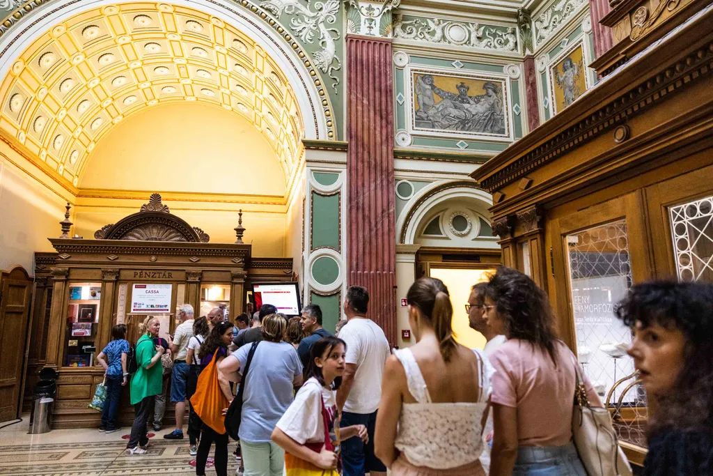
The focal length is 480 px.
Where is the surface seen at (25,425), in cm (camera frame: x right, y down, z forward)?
(-594, 336, 859)

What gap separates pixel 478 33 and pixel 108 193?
10.6 metres

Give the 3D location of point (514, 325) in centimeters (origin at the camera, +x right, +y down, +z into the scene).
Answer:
(65, 36, 197)

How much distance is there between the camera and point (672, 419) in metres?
1.12

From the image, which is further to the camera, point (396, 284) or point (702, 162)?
point (396, 284)

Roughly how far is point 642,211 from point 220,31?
9324mm

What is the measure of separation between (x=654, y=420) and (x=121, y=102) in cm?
1441

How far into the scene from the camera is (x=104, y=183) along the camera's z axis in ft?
44.7

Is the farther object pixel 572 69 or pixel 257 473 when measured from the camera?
pixel 572 69

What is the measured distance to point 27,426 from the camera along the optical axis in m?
8.52

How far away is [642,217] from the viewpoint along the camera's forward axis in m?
3.04

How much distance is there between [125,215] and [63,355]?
5.64 m

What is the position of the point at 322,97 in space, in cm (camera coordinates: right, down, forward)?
(-67, -278, 948)

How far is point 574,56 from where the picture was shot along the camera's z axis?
9094mm

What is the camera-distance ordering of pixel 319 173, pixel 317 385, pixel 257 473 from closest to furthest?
pixel 317 385 → pixel 257 473 → pixel 319 173

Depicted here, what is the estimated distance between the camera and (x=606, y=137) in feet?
10.9

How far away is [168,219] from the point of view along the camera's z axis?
33.5 feet

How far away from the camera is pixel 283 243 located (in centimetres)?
1423

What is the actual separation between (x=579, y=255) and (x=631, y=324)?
8.19 feet

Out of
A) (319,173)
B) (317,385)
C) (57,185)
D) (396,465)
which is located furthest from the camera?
(57,185)

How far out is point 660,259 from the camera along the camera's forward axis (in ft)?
9.57

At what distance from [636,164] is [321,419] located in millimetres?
2501

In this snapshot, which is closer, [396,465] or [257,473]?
[396,465]
